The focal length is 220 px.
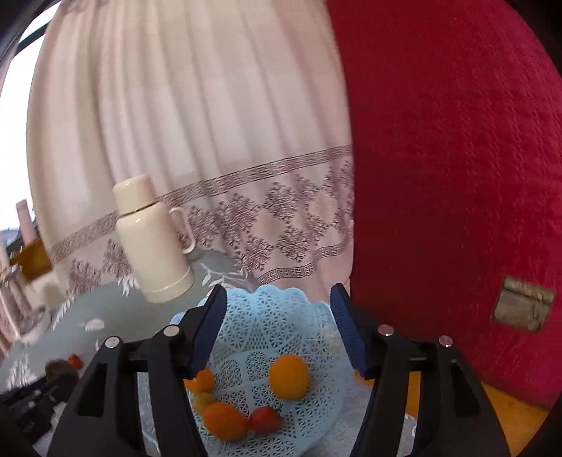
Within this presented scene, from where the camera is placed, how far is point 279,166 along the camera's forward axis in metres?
0.715

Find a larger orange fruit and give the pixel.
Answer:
(224, 420)

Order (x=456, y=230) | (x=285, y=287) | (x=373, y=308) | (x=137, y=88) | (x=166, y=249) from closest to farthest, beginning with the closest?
(x=166, y=249)
(x=137, y=88)
(x=456, y=230)
(x=285, y=287)
(x=373, y=308)

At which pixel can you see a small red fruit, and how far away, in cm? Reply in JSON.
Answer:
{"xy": [264, 418], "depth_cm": 12.6}

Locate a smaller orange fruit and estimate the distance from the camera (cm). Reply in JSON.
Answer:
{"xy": [202, 381], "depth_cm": 16.3}

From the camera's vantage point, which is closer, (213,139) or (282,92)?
(213,139)

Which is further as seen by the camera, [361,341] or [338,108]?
[338,108]

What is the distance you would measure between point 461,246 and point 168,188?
38.76 inches

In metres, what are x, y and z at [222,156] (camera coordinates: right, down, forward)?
(-0.185, -0.250, 0.670)

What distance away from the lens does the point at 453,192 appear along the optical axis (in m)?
0.561

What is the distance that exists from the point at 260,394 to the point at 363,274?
0.957m

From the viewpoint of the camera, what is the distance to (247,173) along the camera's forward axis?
0.722 meters

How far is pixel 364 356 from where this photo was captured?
66 mm

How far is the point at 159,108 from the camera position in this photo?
20.27 inches

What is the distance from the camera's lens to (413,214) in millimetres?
732

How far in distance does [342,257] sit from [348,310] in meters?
0.915

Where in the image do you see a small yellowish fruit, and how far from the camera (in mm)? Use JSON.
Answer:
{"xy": [203, 399], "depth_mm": 148}

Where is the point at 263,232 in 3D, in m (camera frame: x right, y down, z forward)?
(-0.056, 0.000, 0.797)

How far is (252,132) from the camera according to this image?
67.8 cm

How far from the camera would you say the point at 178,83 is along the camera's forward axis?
0.497m

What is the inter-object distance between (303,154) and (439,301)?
2.632ft
